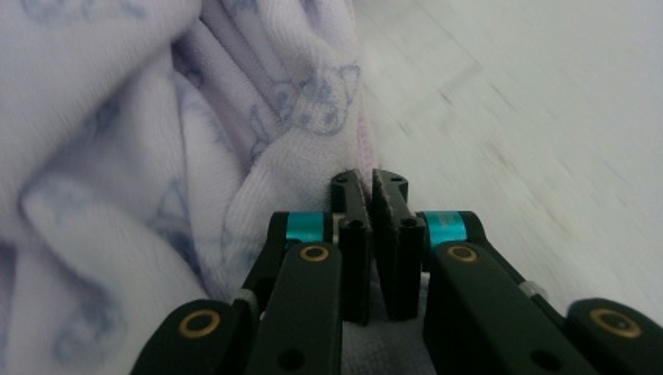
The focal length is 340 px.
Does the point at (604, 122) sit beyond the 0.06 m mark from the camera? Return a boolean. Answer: True
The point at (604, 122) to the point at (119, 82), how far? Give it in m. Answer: 0.181
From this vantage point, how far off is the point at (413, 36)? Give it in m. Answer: 0.146
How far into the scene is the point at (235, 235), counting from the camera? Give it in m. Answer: 0.094
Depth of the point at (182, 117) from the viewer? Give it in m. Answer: 0.103
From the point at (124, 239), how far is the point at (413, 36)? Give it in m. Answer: 0.132
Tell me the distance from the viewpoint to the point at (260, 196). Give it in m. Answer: 0.097
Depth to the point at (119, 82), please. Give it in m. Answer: 0.098
